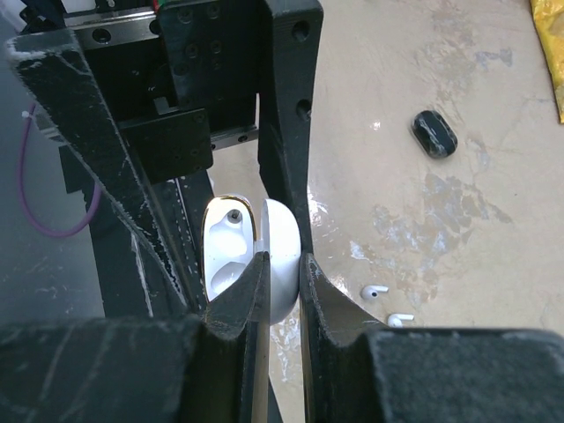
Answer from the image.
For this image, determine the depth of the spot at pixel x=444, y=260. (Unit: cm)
Roughly 40.9 centimetres.
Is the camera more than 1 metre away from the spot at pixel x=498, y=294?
no
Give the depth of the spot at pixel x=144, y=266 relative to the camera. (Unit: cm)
39.3 centimetres or so.
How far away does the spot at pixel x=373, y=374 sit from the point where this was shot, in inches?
Roughly 1.3 inches from the viewpoint.
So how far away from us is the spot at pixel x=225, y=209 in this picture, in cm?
I'd say 14.6 centimetres.
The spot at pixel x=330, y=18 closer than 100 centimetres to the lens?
yes
